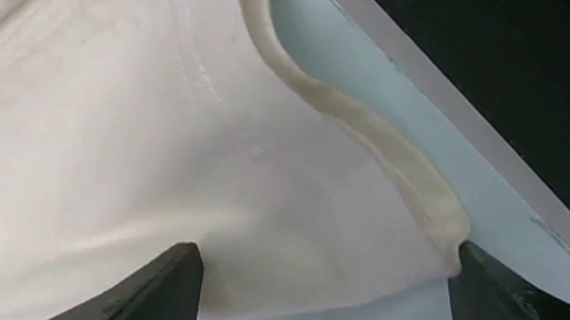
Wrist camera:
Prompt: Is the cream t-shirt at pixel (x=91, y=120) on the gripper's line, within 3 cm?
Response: no

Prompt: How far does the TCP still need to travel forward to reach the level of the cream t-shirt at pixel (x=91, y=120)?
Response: around 2.5 cm

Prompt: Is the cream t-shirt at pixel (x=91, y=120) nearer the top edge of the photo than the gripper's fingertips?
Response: yes

